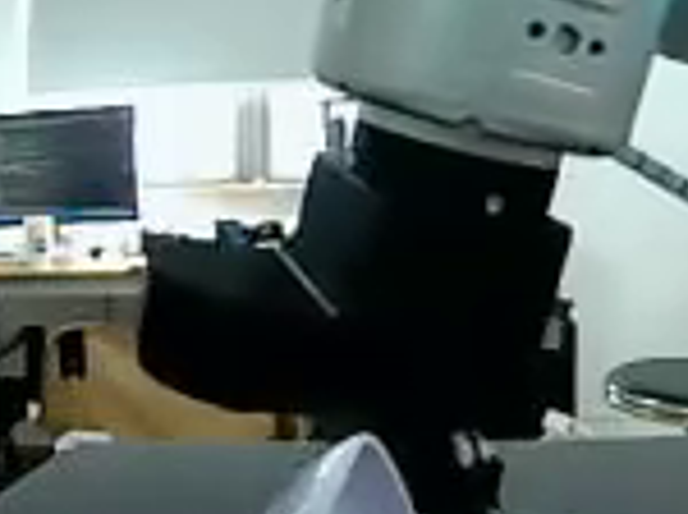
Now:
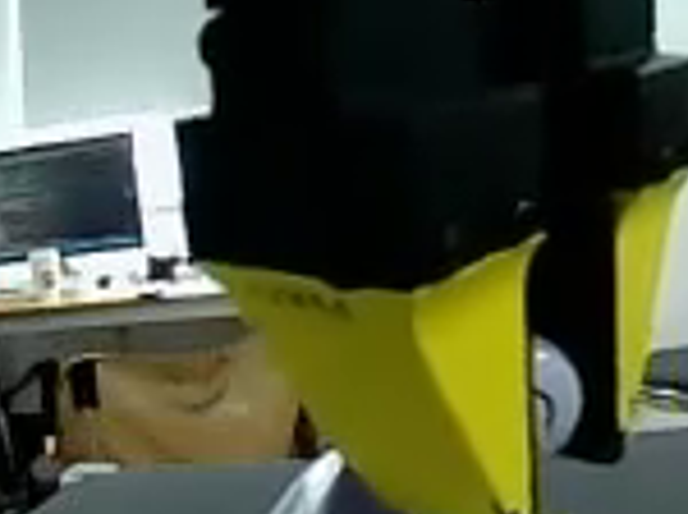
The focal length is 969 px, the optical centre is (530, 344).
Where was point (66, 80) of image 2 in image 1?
[72, 48]
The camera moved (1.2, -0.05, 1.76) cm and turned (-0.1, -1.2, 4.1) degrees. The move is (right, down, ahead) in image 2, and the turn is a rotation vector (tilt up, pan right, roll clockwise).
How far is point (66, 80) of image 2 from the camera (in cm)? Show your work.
Match in image 1: (72, 48)
Lens distortion: too large to triangulate
Depth ~ 274.3 cm
